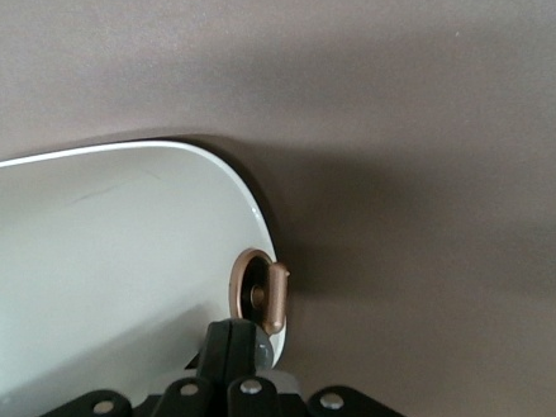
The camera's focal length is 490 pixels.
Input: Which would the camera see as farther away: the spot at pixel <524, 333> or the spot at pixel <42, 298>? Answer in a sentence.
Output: I think the spot at pixel <524, 333>.
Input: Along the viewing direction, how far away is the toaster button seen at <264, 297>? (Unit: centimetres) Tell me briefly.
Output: 20.5 cm, roughly.
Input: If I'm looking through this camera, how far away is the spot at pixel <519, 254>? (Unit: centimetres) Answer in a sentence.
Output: The camera is 20.3 cm from the spot at pixel <519, 254>.
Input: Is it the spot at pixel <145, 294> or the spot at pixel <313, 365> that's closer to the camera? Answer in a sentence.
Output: The spot at pixel <145, 294> is the nearer one.
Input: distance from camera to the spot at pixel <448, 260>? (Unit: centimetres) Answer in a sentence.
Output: It's roughly 21.5 cm from the lens.
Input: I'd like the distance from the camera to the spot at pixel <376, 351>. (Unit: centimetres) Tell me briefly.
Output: Close to 24.4 cm.
